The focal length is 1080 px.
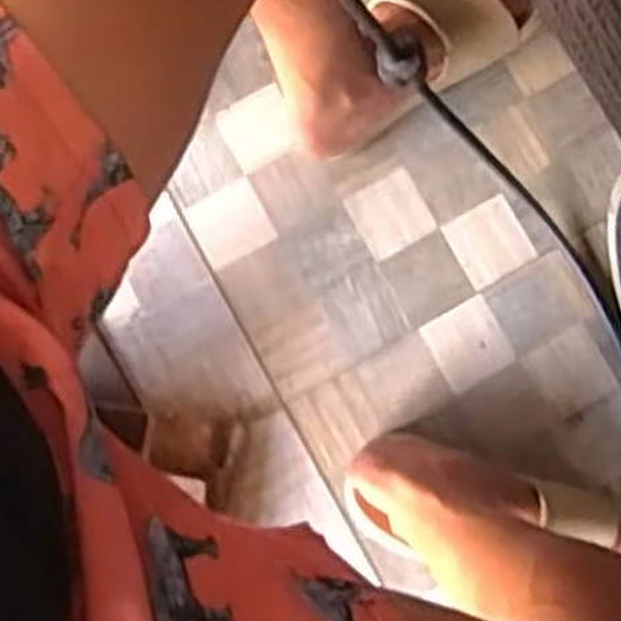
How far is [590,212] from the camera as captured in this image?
3.221ft

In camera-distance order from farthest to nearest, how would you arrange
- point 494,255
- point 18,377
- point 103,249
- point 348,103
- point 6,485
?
point 494,255
point 348,103
point 103,249
point 18,377
point 6,485

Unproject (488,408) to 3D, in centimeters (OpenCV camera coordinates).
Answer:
(15.9, 8.7, 96.8)

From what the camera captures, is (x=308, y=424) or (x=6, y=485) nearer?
(x=6, y=485)

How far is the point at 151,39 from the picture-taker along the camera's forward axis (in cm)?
48.6

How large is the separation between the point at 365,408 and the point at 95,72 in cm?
56.0

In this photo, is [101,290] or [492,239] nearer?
[101,290]

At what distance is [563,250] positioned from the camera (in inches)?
38.67

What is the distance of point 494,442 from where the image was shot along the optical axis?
3.103 ft

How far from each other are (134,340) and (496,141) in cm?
38.1

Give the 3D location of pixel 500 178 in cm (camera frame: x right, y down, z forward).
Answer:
(17.7, -12.2, 99.0)

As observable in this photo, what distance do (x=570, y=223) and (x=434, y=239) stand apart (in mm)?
128

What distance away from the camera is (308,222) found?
3.314ft

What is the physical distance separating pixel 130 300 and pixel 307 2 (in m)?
0.406

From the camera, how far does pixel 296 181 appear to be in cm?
101.0

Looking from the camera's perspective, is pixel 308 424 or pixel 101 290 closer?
pixel 101 290

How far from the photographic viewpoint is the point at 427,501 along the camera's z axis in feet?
2.654

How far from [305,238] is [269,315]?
7.8cm

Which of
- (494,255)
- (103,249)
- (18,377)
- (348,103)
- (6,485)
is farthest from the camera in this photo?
(494,255)

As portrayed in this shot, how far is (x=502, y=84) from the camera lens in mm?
996

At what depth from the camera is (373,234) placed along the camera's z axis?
1.003 meters

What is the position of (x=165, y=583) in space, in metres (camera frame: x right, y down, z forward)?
(-0.058, 0.110, 0.468)

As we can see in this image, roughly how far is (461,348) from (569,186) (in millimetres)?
183
